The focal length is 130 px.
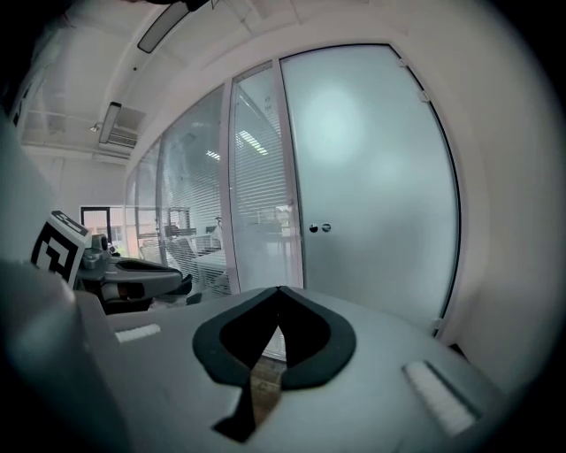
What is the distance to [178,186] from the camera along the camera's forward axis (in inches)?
37.43

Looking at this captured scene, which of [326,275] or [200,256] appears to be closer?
[326,275]

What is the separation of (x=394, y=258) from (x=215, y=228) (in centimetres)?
100.2

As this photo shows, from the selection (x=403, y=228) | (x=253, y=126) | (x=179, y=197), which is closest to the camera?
(x=403, y=228)

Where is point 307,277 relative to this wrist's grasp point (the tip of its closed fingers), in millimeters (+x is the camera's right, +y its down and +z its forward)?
(134, 229, 541)

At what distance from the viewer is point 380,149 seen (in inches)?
19.36

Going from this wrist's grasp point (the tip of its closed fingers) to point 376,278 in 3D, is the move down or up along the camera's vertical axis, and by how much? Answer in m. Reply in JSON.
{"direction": "down", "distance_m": 0.212}

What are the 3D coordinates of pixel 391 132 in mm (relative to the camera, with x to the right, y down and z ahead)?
(522, -432, 461)

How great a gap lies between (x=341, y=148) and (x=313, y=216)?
1.171 ft

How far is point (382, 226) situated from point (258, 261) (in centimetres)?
64.6

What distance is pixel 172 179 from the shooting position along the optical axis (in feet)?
3.231

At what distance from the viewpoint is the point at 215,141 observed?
78.3 cm

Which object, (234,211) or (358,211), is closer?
(358,211)

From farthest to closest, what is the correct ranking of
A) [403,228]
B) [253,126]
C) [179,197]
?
[179,197], [253,126], [403,228]

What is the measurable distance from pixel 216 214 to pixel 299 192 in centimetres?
53.4

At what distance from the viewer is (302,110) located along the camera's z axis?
602mm

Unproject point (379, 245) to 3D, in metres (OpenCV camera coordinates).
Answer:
(0.439, 0.105, 0.520)

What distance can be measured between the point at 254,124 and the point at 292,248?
29.35 inches

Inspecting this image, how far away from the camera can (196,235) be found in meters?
0.881

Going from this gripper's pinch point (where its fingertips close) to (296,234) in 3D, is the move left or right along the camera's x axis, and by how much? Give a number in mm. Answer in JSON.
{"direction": "right", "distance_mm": 75}

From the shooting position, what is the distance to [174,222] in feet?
3.268

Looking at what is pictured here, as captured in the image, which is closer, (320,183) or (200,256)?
(320,183)

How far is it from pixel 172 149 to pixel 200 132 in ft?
1.492

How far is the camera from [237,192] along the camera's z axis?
0.741m

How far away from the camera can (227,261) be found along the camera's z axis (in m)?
0.776

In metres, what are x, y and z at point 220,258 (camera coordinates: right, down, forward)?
(-0.402, 0.238, 0.808)

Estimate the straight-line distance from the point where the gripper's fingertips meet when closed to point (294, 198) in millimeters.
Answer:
551
